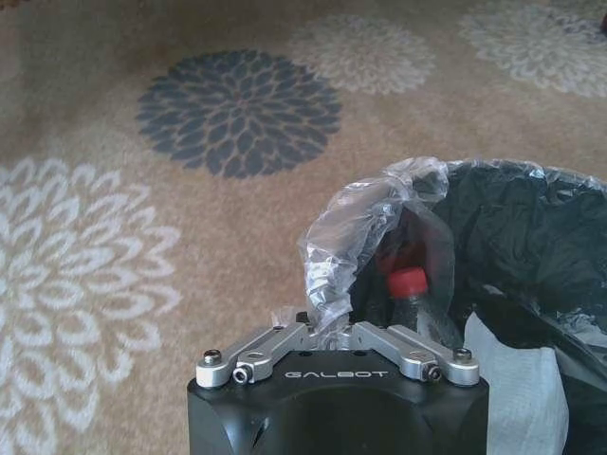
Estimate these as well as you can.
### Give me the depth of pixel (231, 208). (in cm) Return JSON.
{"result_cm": 56.6}

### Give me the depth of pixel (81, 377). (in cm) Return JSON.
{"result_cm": 41.4}

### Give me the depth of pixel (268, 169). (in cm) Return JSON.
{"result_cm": 61.9}

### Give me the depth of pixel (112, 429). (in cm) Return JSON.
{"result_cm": 38.8}

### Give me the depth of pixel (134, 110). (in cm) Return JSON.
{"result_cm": 67.1}

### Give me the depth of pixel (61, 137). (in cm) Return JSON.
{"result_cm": 61.7}

